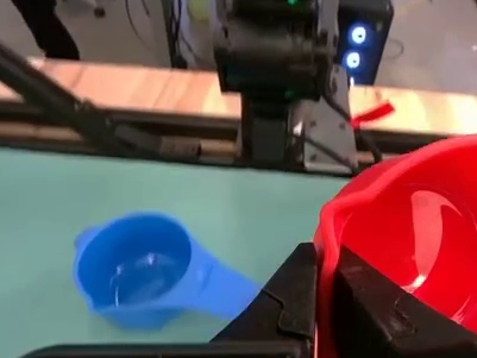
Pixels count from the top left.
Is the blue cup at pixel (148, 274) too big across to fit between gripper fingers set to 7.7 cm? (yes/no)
Yes
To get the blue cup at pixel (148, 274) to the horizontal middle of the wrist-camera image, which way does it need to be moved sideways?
Right
